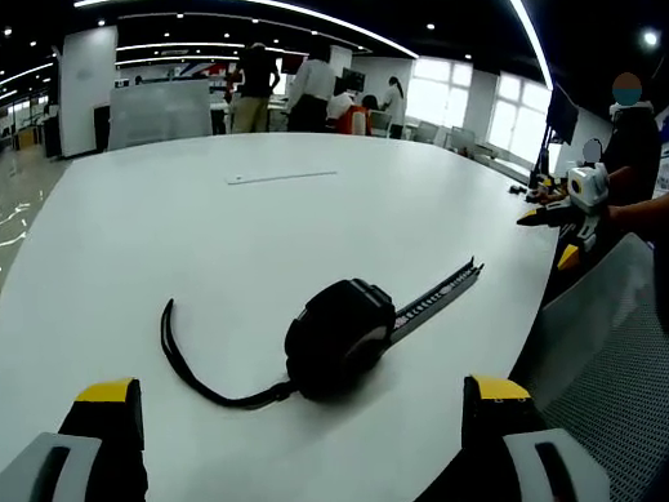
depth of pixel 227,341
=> 230mm
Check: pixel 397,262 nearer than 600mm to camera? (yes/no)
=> Yes
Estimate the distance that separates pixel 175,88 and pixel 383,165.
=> 952mm
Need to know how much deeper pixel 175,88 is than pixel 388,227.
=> 432mm
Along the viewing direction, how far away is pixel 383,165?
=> 795mm
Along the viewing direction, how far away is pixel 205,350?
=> 217mm
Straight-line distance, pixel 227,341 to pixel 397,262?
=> 245mm
